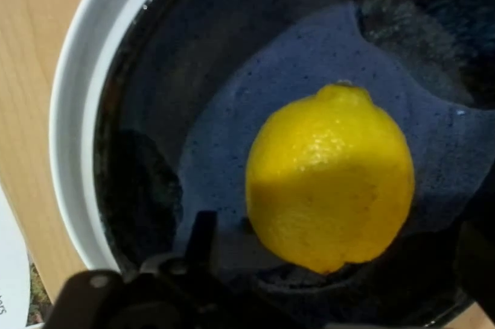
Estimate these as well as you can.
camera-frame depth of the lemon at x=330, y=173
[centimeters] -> That's 16.7 centimeters.
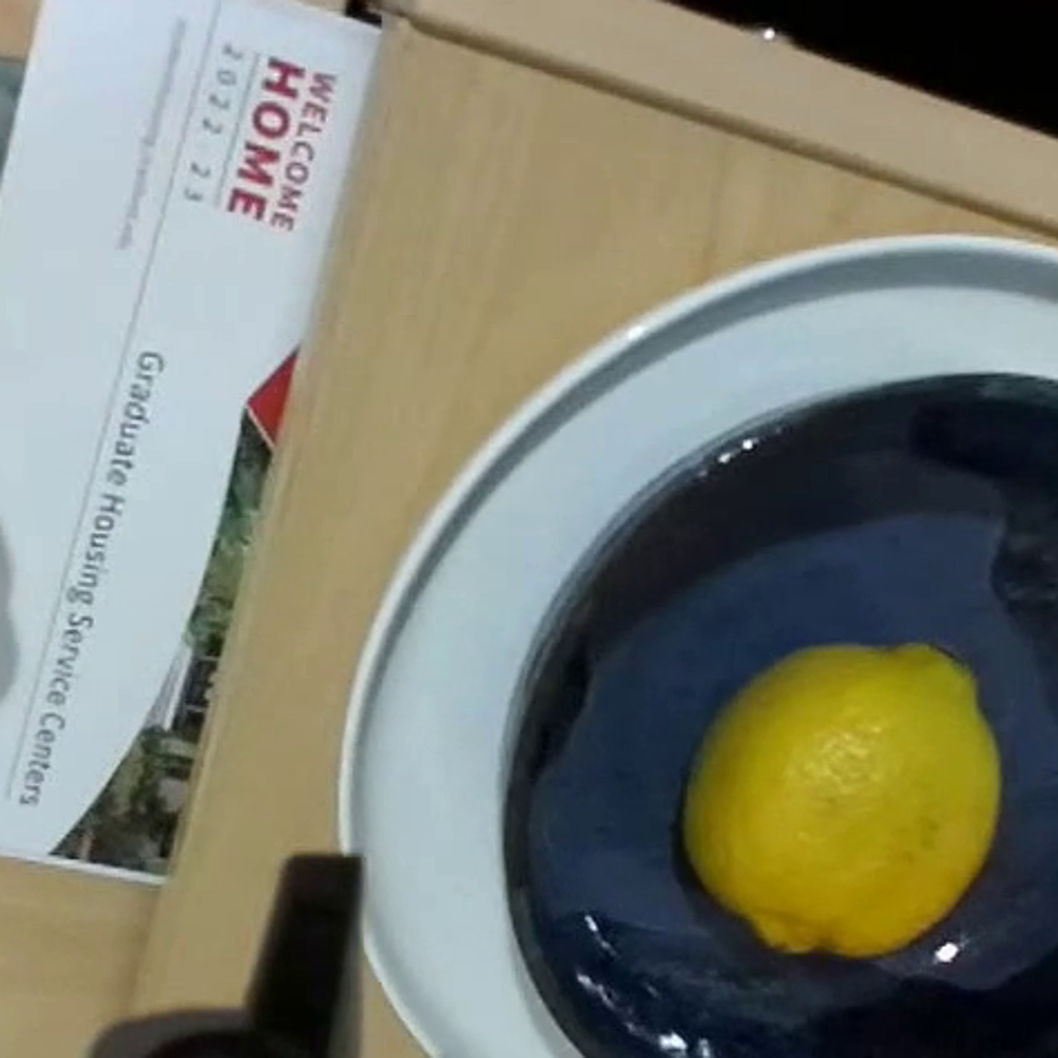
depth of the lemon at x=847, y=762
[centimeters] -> That's 35.7 centimeters.
